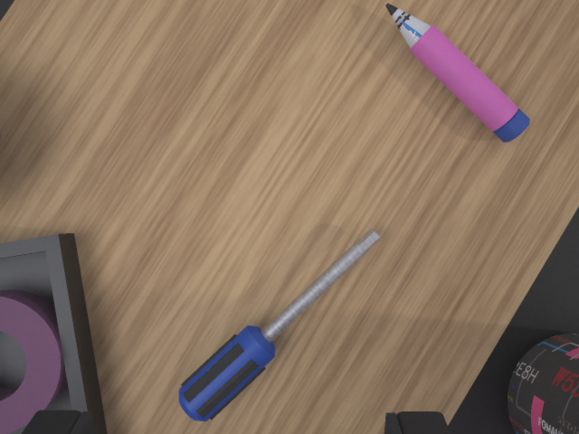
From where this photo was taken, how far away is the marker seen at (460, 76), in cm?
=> Its depth is about 23.7 cm.
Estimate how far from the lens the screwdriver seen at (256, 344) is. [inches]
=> Somewhere near 8.8 in.
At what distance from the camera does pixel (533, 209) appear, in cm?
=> The camera is 25.5 cm from pixel (533, 209).
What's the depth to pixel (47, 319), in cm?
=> Approximately 21.9 cm.
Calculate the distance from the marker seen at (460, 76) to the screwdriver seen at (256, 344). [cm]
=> Best guess: 15.9 cm.
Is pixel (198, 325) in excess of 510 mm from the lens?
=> No
